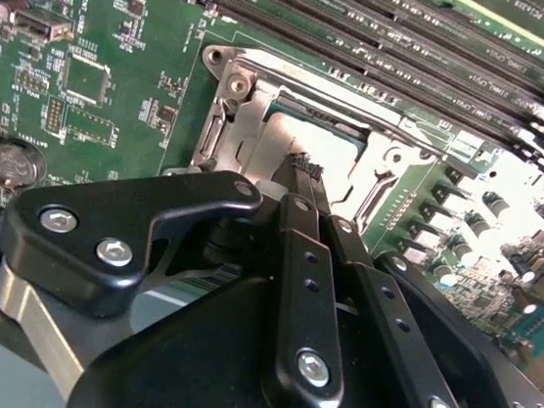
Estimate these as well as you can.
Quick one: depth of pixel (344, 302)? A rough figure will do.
~4 in
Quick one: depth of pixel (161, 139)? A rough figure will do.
~7 in
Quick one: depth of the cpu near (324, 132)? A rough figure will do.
~6 in
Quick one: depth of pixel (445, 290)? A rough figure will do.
~8 in
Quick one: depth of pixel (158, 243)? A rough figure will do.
~4 in
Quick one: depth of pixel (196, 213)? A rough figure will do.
~4 in
